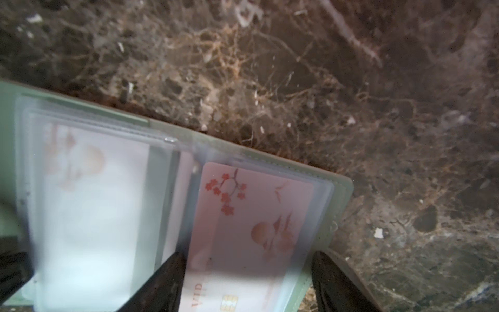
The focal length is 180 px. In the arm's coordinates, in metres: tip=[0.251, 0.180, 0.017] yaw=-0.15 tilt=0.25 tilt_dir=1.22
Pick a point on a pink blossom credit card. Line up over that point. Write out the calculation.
Pink blossom credit card: at (252, 208)
Spot straight below the gripper: (245, 255)
Offset right in the image ~ 0.004 m
Offset up in the image ~ 0.028 m
Image right, in the arm's axes = (cos(yaw), sin(yaw)) = (cos(-0.15), sin(-0.15)) = (0.989, -0.149)
Image up, in the arm's axes = (-sin(yaw), cos(yaw)) = (0.149, 0.989)
Move = offset right * image right + offset up * image up = 0.004 * (0.989, -0.149) + 0.028 * (0.149, 0.989) = (0.008, 0.027) m
New position = tip + move = (0.251, 0.180) + (0.008, 0.027) = (0.259, 0.207) m
Distance to move = sqrt(0.008**2 + 0.027**2) = 0.028 m
Already lined up (within 0.02 m)? 0.028 >= 0.02, so no
